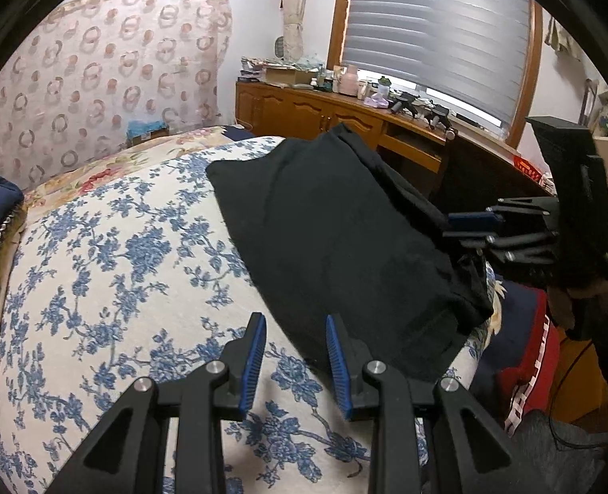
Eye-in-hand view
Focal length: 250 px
Question: Check whether the distance from the camera to the point at (304, 179) exceeds 49 centimetres.
Answer: No.

Question: Length of the straight line joining the point at (472, 282) and the point at (184, 191) (cm)?
Answer: Approx. 34.5 centimetres.

Question: the depth at the point at (292, 53) (cm)?
Answer: Approx. 160.2 centimetres.

Question: What is the Euclidean distance between the point at (292, 53) and the point at (304, 179) (cm)?
Answer: Approx. 204.0 centimetres.

Question: In this picture, how far from the camera is the point at (212, 368) (cm)?
Answer: Approx. 7.2 centimetres.

Question: Farther one, the point at (472, 282) or the point at (288, 58)?
Answer: The point at (288, 58).

Question: distance camera the point at (232, 423)
(Unit: cm)
Answer: Approx. 11.1 centimetres.

